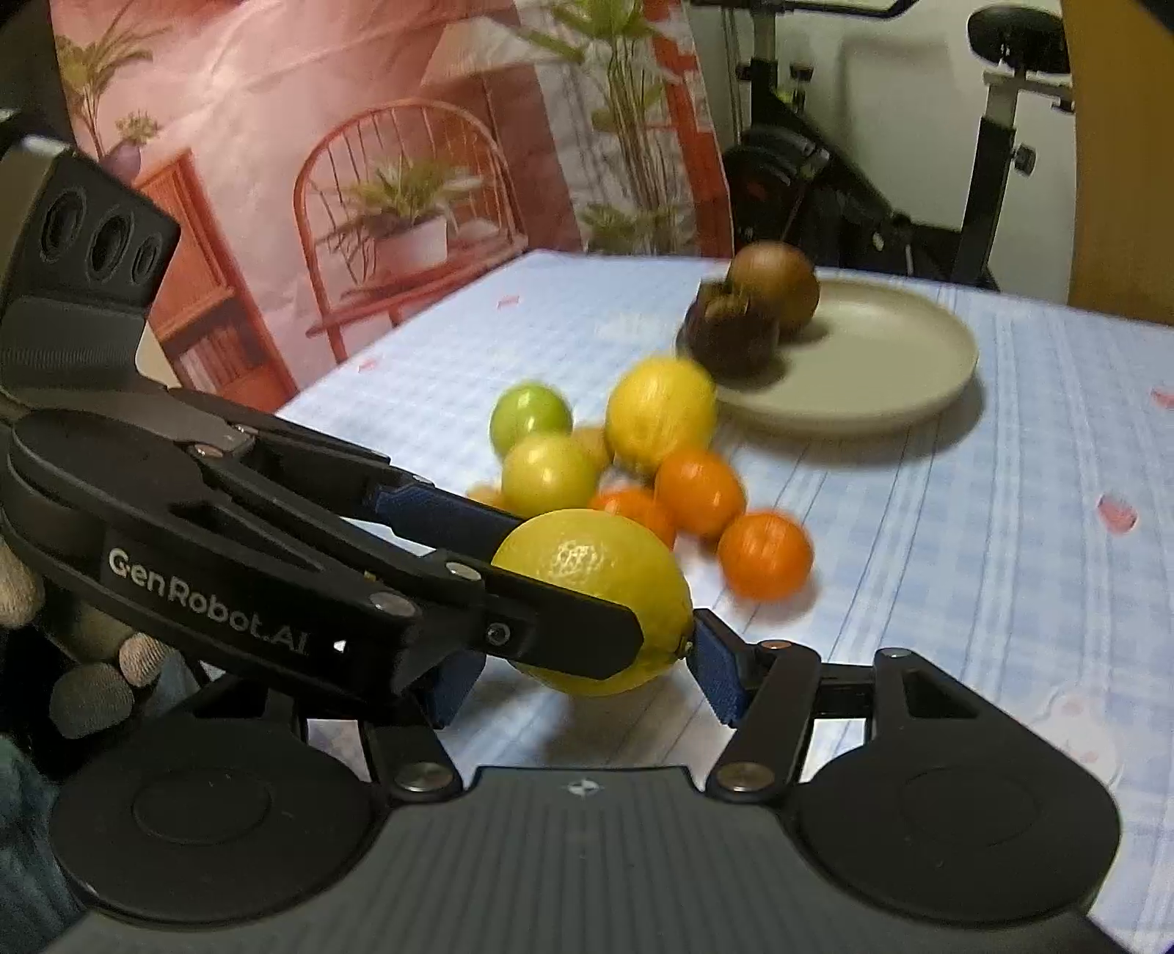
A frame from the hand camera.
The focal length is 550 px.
- I'd like to know the width of the lemon seen at 662,405. Use meters. Just the number.
= 0.058
- What's the range from the camera to the blue checked cloth, in meters? Just the number.
= 0.189
- Of the exercise bike and the lemon seen at 662,405, which lies nearer to the camera?
= lemon
